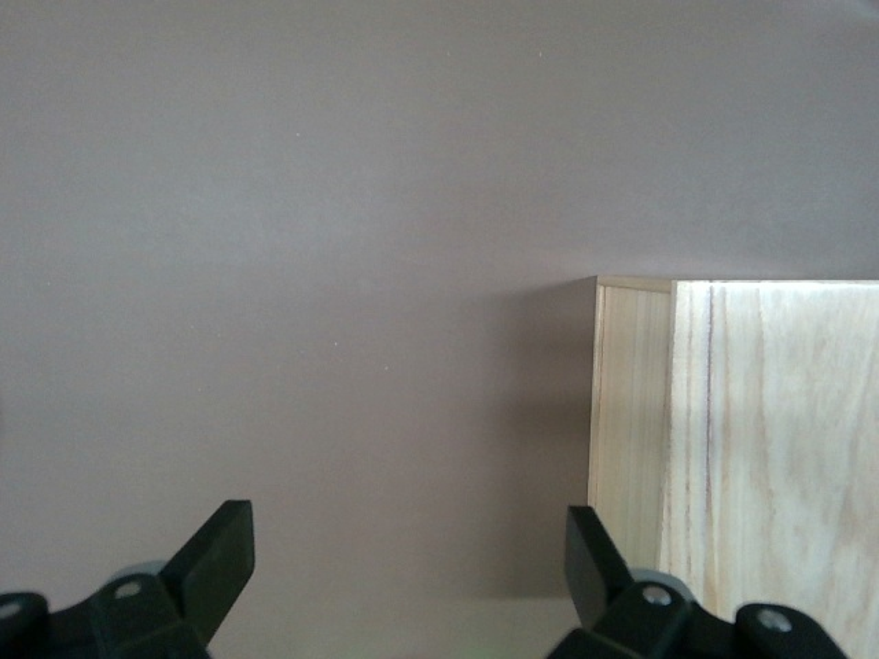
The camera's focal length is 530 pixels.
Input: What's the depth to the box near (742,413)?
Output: About 43.2 centimeters.
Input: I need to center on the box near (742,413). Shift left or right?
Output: Right.
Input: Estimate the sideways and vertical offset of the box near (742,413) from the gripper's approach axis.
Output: Right 25.4 centimeters / down 2.5 centimeters.
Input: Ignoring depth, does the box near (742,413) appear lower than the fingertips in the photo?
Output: No.
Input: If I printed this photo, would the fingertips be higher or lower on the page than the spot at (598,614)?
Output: Higher.
